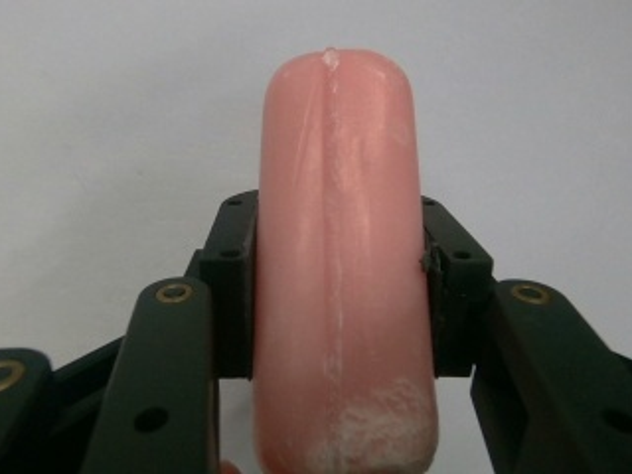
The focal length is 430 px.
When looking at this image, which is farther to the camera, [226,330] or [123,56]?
[123,56]

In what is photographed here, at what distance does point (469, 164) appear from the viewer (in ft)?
0.572

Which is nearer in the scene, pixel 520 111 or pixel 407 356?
pixel 407 356

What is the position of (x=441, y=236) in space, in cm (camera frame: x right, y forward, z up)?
(2.5, 8.8, 0.0)

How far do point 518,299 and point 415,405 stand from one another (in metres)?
0.026

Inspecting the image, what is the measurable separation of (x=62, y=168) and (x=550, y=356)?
15.5 centimetres

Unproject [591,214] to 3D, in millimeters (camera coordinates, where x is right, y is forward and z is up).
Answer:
(111, 176, 9)

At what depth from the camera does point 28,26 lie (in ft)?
0.535

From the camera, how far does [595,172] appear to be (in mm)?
183

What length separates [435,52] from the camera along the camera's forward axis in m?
0.190

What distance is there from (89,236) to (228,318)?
0.086 metres

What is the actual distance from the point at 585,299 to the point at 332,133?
13.1cm

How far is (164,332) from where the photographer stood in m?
0.065

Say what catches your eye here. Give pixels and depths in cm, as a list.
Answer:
- pink sausage (340, 267): 8.0 cm

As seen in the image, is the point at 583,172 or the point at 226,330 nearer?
the point at 226,330

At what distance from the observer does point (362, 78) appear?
0.092 metres

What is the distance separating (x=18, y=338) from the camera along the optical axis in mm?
128

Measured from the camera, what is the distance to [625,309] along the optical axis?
0.164m
